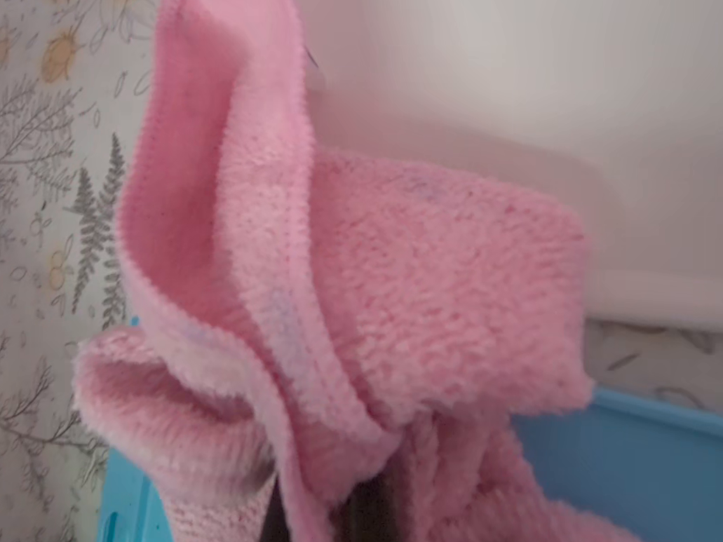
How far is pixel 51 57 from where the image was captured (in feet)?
0.556

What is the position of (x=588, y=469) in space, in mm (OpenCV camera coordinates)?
(44, 35, 101)

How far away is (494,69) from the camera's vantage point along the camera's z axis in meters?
0.100

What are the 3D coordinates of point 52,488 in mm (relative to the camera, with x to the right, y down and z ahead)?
(-103, 66, 156)

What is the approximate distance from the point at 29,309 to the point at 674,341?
192 millimetres

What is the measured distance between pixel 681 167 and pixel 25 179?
0.206m

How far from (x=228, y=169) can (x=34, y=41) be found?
158 millimetres

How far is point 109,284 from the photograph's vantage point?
151mm

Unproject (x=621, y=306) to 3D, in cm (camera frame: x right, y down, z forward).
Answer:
(5.0, 0.6, 9.7)

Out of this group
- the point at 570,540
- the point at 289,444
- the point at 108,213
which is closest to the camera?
the point at 289,444

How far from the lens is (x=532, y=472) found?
0.104 m

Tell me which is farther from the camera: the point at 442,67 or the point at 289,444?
the point at 442,67

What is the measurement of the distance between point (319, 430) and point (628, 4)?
94mm

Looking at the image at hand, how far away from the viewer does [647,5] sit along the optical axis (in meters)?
0.092

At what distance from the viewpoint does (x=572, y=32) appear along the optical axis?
0.314 ft

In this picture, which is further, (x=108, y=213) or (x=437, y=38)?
(x=108, y=213)

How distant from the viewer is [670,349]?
9.5 centimetres

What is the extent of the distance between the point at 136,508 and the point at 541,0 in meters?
0.163

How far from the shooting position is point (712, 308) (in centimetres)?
9.2

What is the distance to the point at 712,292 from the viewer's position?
9.1cm

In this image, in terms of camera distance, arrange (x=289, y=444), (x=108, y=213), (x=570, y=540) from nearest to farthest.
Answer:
(x=289, y=444), (x=570, y=540), (x=108, y=213)

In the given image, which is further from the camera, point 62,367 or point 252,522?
point 62,367

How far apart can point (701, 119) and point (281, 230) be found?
7.9 cm
